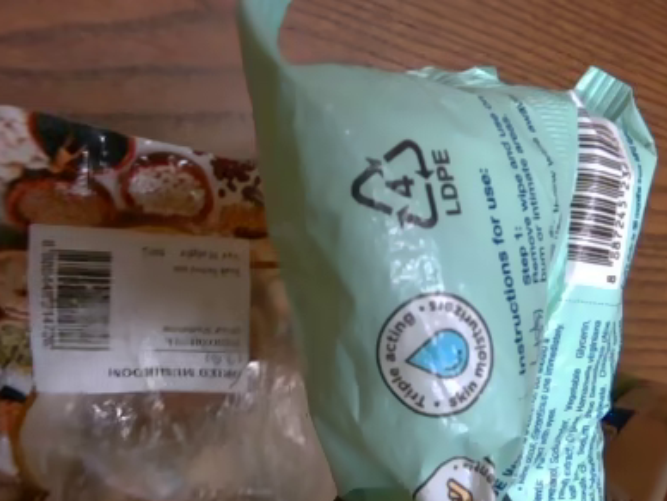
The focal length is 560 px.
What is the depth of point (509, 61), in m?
0.22
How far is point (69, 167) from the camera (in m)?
0.14
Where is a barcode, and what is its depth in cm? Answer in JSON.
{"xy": [79, 267], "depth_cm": 13.7}
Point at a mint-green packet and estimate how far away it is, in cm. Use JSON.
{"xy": [458, 181], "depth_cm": 6.8}
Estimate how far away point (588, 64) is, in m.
0.23
